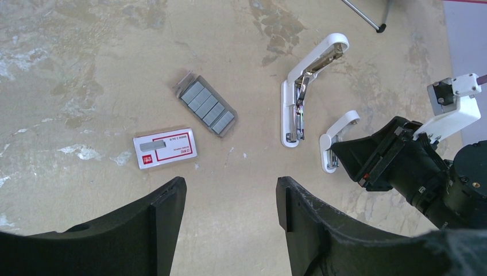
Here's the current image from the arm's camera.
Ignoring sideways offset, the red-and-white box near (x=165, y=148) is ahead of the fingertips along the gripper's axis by 108 mm.
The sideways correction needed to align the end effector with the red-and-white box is 89 mm to the left.
